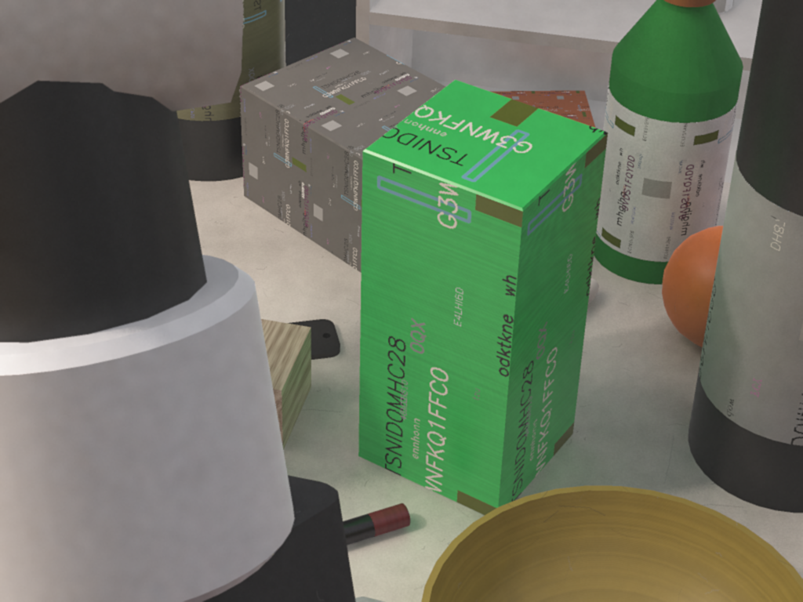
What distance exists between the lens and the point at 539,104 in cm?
244.4

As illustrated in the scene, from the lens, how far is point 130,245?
1.056 ft

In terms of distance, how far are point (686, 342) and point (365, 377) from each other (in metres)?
0.191

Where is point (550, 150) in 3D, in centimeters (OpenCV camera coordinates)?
(6.0, -6.1, 67.7)

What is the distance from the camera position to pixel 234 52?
12.52 inches

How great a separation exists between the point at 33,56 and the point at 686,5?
55.3cm

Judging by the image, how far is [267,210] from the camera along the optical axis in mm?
930

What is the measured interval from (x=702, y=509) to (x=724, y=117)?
23.4cm

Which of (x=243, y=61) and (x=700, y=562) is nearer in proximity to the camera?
(x=700, y=562)

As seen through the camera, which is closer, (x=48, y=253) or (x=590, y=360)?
(x=48, y=253)

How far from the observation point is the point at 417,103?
88.9 cm

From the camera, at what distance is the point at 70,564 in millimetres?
325

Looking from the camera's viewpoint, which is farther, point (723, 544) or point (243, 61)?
point (243, 61)

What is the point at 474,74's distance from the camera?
2536 millimetres

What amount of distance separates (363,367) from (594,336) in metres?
0.159

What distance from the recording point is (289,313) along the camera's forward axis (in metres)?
0.860

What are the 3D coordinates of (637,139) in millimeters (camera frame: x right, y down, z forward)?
(118, -81, 841)
